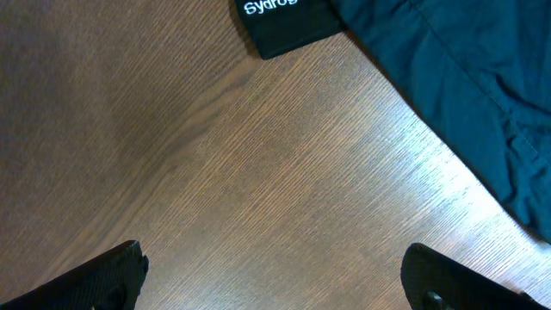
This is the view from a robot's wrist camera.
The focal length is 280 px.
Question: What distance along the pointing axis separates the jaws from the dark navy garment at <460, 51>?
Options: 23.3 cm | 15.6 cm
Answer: 15.6 cm

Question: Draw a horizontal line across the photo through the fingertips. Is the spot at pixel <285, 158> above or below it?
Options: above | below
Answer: above

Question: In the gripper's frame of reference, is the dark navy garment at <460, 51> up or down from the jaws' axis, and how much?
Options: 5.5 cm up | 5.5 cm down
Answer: 5.5 cm up

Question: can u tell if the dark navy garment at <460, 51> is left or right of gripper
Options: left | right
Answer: right

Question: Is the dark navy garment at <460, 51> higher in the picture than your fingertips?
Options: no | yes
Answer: yes

